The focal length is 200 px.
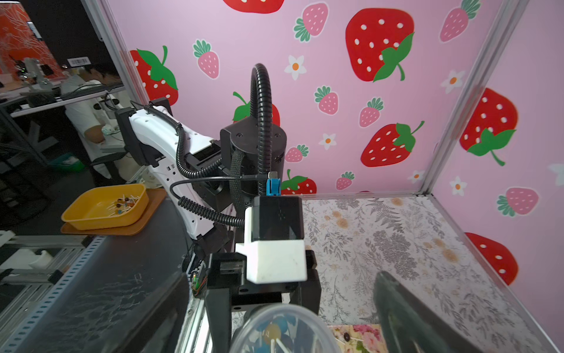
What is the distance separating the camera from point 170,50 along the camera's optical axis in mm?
568

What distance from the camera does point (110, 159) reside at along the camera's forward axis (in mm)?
1249

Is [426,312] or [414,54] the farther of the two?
[414,54]

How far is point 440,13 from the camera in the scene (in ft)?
1.65

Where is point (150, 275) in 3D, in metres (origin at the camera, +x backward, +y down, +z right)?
(-0.576, 0.279, -0.374)

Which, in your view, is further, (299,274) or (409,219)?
(409,219)

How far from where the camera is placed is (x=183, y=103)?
2.148 feet

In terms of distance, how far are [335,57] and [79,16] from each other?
30.22 inches

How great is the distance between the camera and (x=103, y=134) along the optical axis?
3.769ft

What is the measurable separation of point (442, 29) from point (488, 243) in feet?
1.88

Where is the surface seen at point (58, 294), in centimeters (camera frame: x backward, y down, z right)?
(-55.2, 31.6, -62.0)

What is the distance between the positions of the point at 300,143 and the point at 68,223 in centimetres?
89.2

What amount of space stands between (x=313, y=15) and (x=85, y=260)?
3.155 feet

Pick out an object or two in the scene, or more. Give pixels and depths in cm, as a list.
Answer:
- yellow bin (103, 207): 78.2 cm

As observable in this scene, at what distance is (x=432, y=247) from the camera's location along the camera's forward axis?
0.60 metres

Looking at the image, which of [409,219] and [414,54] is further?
[409,219]

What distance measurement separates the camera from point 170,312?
8.2 centimetres

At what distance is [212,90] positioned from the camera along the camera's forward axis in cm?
62.6
